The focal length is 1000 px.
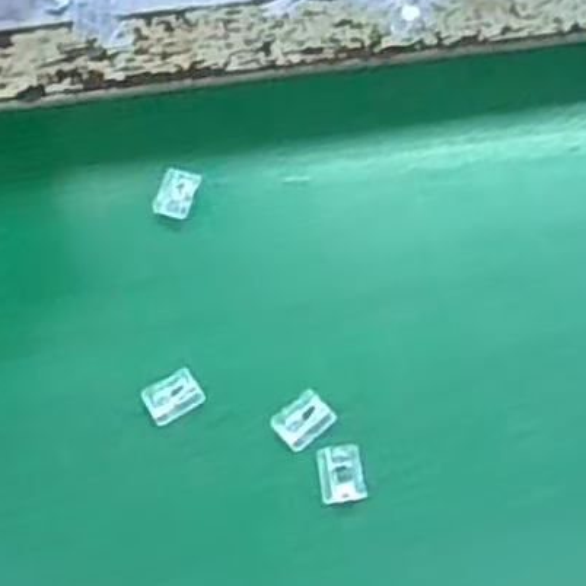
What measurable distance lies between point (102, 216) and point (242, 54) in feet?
0.346

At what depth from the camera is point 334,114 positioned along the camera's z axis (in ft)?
1.466

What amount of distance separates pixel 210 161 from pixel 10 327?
11.1 cm

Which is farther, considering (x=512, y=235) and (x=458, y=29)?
(x=458, y=29)

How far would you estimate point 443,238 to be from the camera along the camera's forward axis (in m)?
0.423

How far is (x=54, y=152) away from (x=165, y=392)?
129 millimetres

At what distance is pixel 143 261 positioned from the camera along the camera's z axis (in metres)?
0.416

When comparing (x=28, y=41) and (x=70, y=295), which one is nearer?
(x=70, y=295)

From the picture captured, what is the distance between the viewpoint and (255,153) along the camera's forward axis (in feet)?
1.430

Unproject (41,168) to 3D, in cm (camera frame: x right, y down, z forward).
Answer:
(-11.1, -5.5, 43.7)

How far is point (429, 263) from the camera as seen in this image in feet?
1.372

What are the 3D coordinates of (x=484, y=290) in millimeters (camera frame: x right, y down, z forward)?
(79, -1, 416)

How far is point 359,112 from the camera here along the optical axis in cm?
44.8

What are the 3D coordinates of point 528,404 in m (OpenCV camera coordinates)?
(0.092, 0.043, 0.399)

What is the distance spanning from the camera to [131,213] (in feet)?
1.396

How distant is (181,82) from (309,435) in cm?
18.0

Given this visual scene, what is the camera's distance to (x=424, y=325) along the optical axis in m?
0.408

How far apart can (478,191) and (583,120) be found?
6.3 cm

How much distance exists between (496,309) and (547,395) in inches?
1.55

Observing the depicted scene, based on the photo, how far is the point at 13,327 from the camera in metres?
0.401

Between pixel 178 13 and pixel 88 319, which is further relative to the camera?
pixel 178 13
